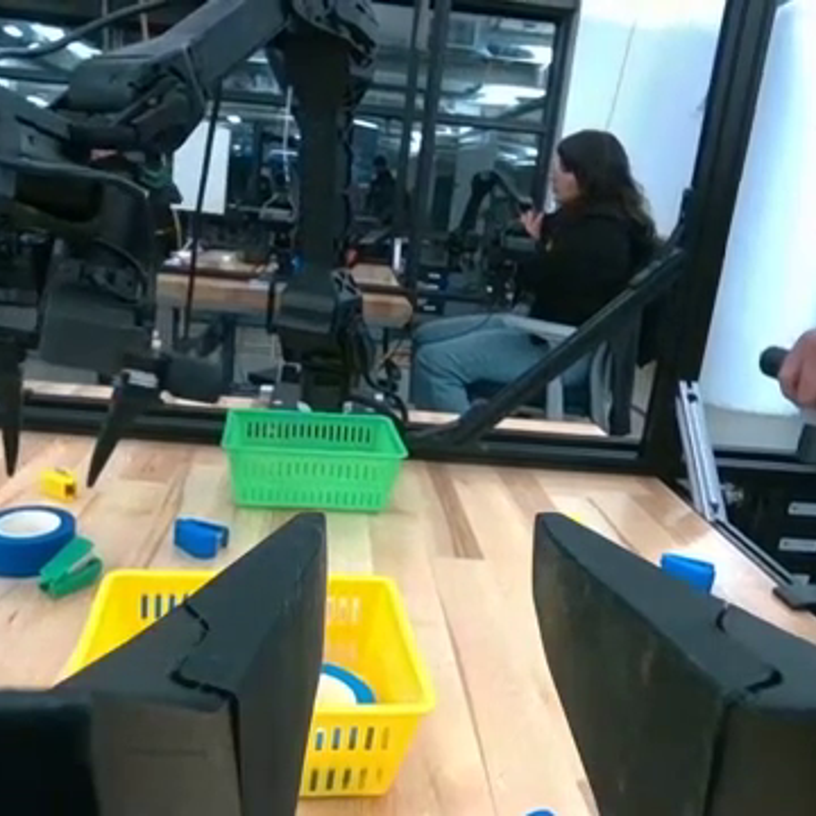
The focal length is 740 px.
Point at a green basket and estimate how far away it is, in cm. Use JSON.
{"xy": [313, 461], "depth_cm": 60.5}
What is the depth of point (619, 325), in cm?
75.0
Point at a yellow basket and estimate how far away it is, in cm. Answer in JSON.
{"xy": [359, 740], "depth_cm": 30.6}
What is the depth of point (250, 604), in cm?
7.4
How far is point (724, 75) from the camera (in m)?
0.69
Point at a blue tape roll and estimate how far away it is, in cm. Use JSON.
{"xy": [28, 533], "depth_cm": 49.6}
